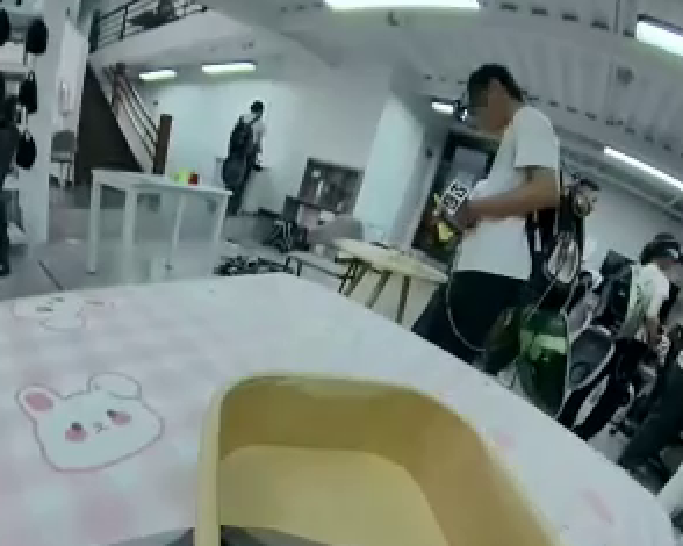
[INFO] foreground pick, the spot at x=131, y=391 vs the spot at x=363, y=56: the spot at x=131, y=391
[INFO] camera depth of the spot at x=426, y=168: 6.5 m
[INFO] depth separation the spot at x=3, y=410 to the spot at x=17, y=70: 1.6 m
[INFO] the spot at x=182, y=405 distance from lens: 0.2 m
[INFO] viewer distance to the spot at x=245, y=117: 4.8 m
